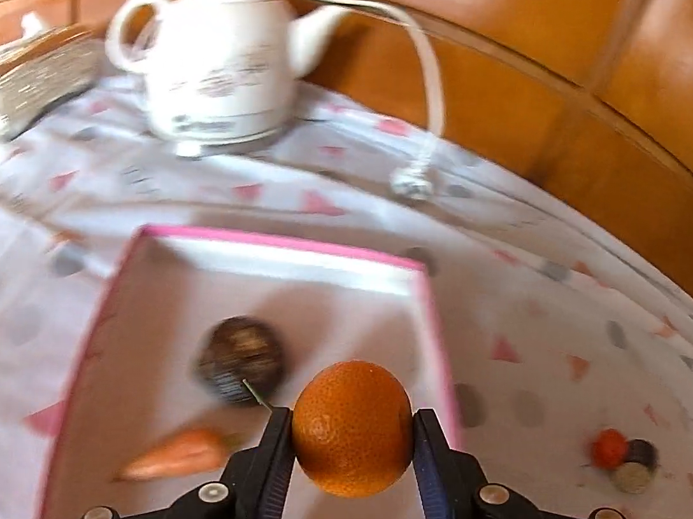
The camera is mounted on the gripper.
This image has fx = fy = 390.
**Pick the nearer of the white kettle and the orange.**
The orange.

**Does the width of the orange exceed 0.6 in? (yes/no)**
Yes.

